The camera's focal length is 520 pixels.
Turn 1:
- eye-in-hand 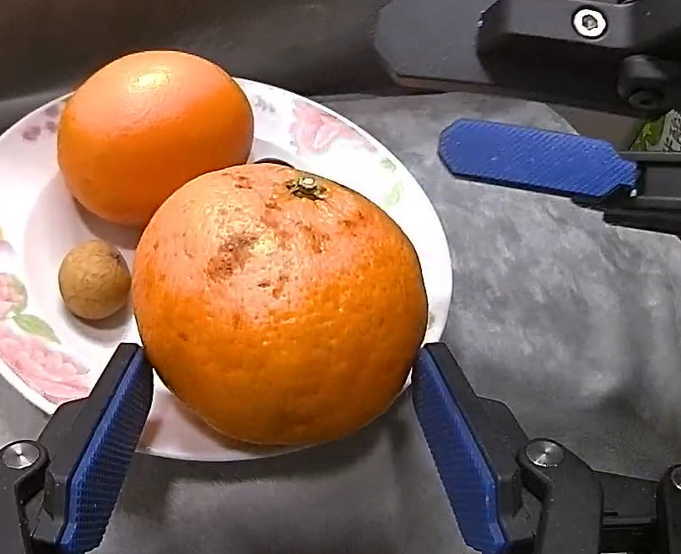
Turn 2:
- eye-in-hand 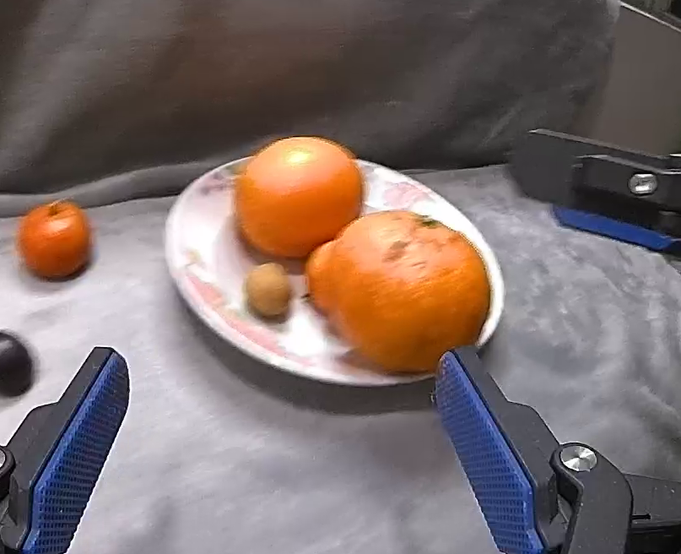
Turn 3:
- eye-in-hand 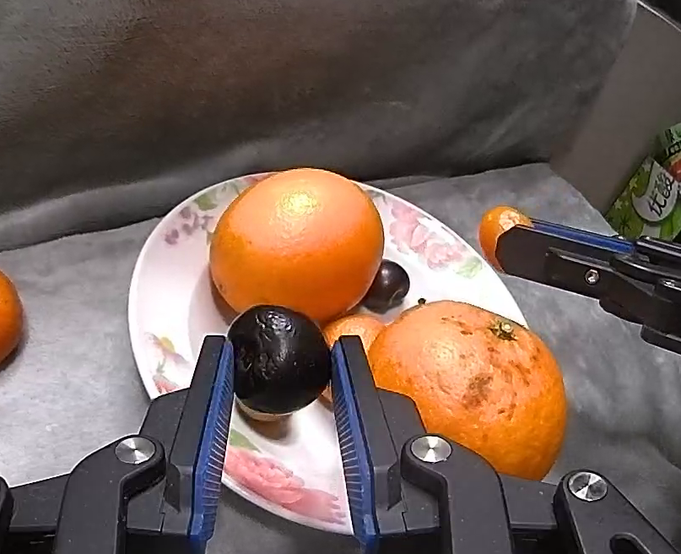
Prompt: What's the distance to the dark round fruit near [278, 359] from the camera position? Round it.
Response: The dark round fruit near [278, 359] sits 12 centimeters from the camera.

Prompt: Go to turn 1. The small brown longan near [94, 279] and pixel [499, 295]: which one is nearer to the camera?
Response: For the small brown longan near [94, 279] versus pixel [499, 295], closer to the camera is the small brown longan near [94, 279].

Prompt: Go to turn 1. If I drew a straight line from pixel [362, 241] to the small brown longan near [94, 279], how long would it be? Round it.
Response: The estimated distance from the small brown longan near [94, 279] to pixel [362, 241] is 9 centimeters.

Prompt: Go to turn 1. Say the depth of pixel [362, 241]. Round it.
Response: Pixel [362, 241] is at a depth of 11 centimeters.

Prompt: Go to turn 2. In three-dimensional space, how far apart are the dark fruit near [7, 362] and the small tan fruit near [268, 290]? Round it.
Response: A string stretched from the dark fruit near [7, 362] to the small tan fruit near [268, 290] would measure 13 centimeters.

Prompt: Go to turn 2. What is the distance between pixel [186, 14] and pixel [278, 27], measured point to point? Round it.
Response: The segment joining pixel [186, 14] and pixel [278, 27] has a length of 6 centimeters.

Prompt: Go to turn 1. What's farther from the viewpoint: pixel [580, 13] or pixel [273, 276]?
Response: Of pixel [580, 13] and pixel [273, 276], the more distant from the viewpoint is pixel [273, 276].

